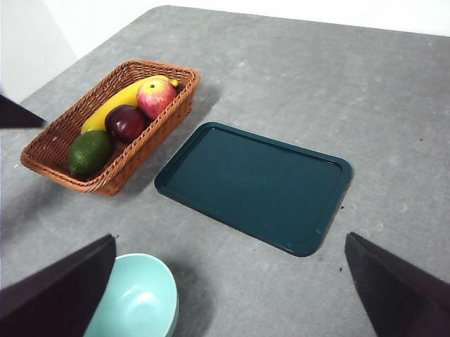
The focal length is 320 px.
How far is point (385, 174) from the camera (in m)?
0.44
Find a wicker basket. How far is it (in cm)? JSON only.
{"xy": [49, 156], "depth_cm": 54.6}
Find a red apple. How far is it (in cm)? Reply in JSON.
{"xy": [156, 97], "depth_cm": 53.5}
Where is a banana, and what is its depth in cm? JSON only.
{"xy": [121, 103], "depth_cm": 57.8}
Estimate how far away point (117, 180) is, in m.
0.48
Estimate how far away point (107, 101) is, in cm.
59.0
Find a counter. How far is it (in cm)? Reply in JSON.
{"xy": [394, 113], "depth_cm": 51.0}
